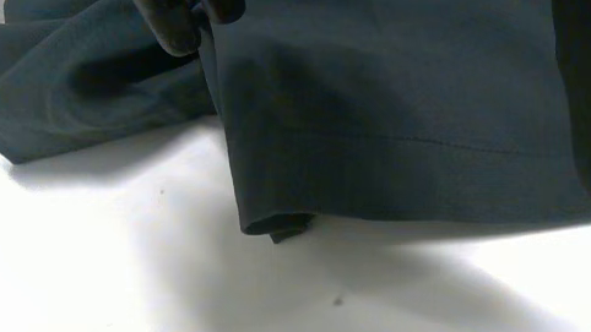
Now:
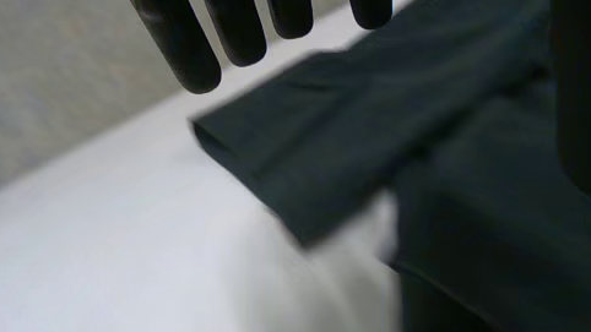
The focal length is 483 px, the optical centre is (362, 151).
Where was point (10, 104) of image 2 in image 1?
out of view
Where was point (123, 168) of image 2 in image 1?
out of view
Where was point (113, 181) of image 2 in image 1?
out of view
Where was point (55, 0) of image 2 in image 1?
out of view
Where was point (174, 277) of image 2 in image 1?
out of view
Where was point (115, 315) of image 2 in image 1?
out of view
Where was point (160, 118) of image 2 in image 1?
out of view
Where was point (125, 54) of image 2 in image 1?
out of view
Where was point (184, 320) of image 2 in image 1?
out of view
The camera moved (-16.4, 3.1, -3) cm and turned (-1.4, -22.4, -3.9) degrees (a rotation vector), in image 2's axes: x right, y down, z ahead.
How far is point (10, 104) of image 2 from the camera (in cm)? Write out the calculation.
Same point in image 1: out of view, so can't triangulate
Estimated depth ≈ 63.2 cm
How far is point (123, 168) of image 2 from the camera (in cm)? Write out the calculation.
Same point in image 1: out of view, so can't triangulate
Estimated depth ≈ 54.0 cm
